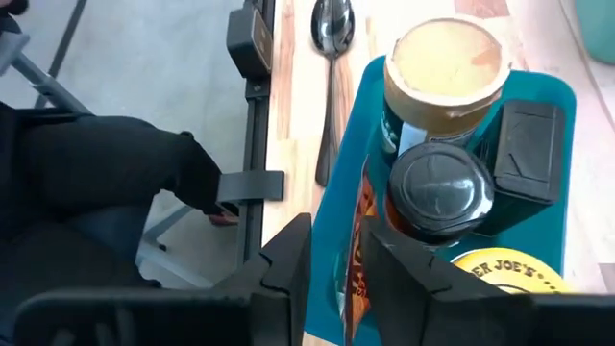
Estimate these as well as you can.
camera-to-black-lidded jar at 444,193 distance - 133 millimeters
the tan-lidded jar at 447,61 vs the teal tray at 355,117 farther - the teal tray
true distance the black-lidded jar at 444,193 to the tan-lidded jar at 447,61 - 68 millimeters
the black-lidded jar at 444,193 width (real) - 42 millimeters
